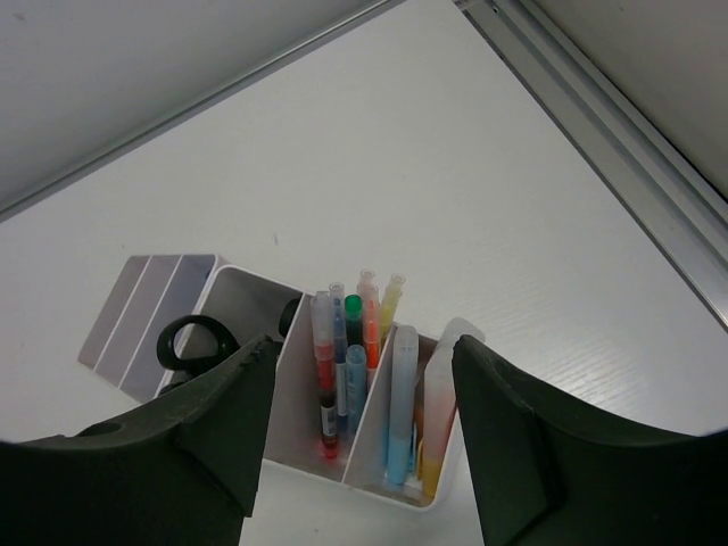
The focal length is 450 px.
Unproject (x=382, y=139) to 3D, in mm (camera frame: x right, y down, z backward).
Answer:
(13, -132, -431)

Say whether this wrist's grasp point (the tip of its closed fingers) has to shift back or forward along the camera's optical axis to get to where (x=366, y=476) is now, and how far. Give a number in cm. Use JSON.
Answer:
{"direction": "forward", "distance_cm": 11.1}

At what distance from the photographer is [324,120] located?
1.514 feet

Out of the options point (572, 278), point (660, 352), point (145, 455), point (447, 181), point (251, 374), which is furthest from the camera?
point (447, 181)

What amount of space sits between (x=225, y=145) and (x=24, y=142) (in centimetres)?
27.3

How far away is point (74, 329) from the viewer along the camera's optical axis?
1.456ft

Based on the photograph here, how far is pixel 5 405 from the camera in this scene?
1.412ft

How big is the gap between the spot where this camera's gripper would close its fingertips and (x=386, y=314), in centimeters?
9.7

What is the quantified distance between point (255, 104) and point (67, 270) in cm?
27.4

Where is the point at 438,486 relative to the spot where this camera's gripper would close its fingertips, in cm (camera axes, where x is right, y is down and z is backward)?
(3.9, 9.0, -9.2)

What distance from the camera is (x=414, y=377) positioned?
255mm

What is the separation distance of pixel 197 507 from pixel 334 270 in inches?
12.25

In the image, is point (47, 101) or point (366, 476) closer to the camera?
point (366, 476)

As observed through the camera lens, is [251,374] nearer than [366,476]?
Yes

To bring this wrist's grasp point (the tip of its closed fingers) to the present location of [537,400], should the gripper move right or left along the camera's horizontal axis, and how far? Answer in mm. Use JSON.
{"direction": "right", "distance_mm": 35}

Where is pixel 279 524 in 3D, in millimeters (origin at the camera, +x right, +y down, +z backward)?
(-65, 179, -319)

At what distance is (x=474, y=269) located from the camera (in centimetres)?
35.5

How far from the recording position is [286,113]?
0.481 metres

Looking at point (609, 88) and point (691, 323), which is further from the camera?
point (609, 88)

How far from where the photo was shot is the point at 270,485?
331 millimetres

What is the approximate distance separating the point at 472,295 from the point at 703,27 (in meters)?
0.253

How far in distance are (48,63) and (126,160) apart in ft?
0.402

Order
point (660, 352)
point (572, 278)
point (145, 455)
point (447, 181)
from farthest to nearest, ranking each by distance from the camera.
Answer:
point (447, 181) > point (572, 278) > point (660, 352) > point (145, 455)

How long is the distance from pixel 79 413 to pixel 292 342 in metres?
0.280

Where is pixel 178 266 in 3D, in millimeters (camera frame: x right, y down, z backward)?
(-126, -6, -292)

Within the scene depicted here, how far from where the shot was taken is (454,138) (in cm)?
40.9

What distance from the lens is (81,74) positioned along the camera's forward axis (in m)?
0.504
